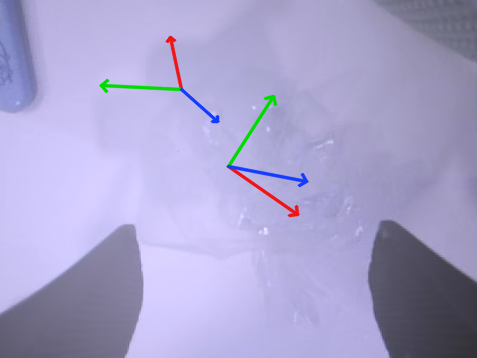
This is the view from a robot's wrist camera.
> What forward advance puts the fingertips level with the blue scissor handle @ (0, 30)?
roughly 5.3 centimeters
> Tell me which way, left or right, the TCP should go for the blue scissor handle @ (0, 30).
left
